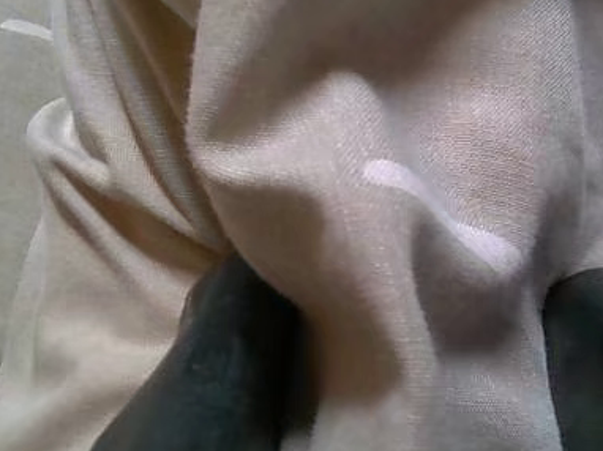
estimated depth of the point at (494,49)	7.6 cm
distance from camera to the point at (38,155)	11.5 cm
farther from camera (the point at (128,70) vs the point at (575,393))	the point at (128,70)
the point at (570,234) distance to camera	8.6 cm
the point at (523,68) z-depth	7.7 cm
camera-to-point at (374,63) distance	7.1 cm
